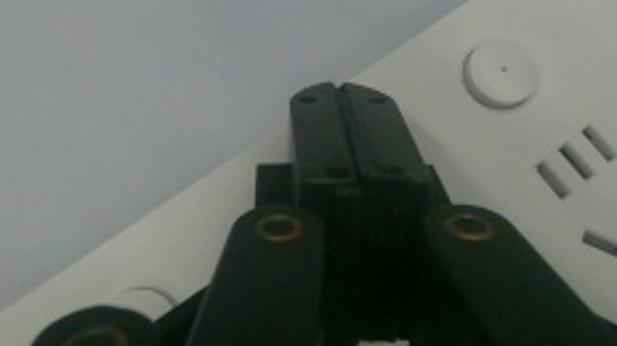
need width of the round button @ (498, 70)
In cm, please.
1.4cm
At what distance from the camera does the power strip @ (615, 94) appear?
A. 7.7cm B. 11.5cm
B
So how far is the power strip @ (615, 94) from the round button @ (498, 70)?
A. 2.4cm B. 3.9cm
A
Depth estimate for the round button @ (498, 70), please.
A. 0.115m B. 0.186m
A
